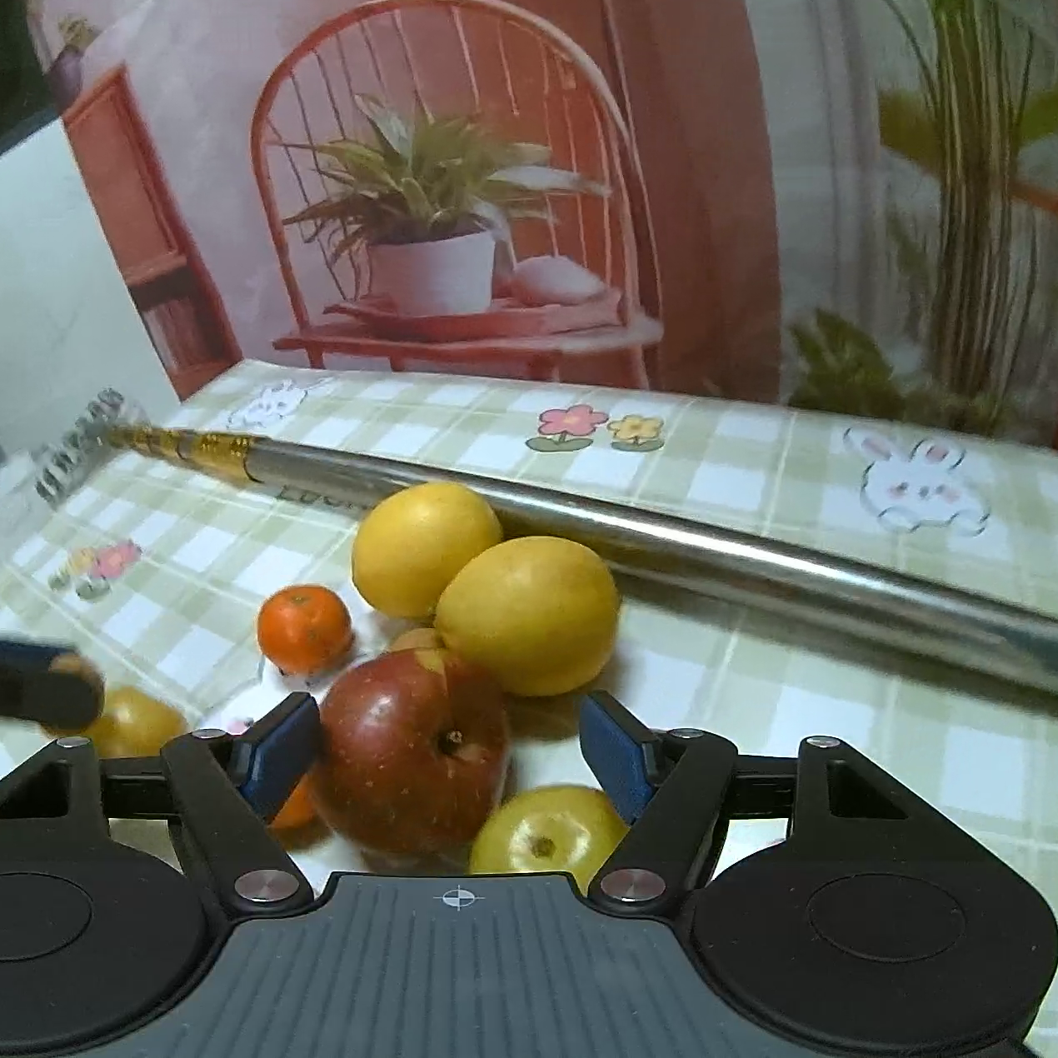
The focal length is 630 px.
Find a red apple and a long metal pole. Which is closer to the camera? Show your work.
Red apple: pixel (407, 774), depth ≈ 15.1 cm
Long metal pole: pixel (903, 612), depth ≈ 17.3 cm
Compare the depths: 15.1 < 17.3
Answer: red apple
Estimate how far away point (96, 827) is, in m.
0.061
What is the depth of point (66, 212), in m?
0.968
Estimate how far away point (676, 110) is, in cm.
36.8
